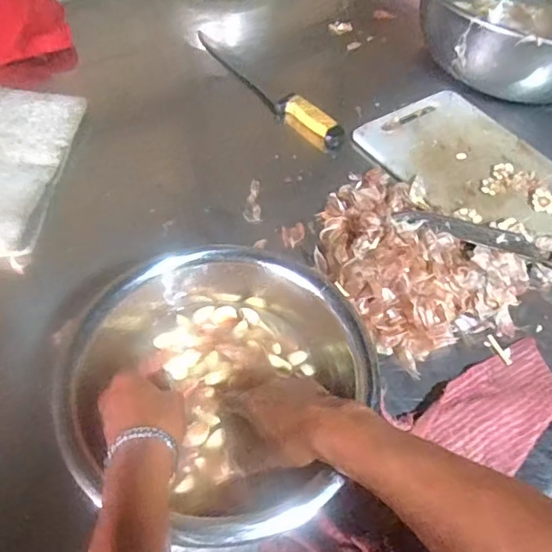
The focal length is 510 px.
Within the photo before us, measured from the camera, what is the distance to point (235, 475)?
1.600 ft

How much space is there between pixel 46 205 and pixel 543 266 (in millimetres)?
682

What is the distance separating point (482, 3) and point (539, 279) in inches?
25.47

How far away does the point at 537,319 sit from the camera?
2.141ft

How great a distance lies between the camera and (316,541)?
46.0 centimetres

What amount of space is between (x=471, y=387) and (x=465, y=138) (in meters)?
0.442

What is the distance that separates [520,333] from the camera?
638mm

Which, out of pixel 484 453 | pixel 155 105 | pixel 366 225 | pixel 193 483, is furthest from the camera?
pixel 155 105

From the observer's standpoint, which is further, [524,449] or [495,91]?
[495,91]

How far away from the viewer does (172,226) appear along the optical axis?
0.708m

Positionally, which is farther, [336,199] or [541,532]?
[336,199]

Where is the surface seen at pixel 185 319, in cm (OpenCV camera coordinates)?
(-10.3, 5.0, 59.0)

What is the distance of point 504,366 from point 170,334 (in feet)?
1.287

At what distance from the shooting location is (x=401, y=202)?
738mm

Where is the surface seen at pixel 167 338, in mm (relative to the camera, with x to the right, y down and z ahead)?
(-120, 69, 569)

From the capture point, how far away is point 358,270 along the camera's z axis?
63.2 cm

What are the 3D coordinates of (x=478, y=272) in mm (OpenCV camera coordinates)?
(259, -4, 660)

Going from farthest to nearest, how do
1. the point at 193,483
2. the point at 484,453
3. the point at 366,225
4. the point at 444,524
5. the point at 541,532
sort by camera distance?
the point at 366,225 > the point at 484,453 > the point at 193,483 > the point at 444,524 > the point at 541,532

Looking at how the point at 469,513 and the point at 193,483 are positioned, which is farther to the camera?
the point at 193,483

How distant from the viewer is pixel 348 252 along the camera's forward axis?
2.169 feet

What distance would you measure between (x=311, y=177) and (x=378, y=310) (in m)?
0.271

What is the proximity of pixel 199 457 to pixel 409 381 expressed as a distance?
255 millimetres

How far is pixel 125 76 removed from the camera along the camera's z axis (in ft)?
3.056
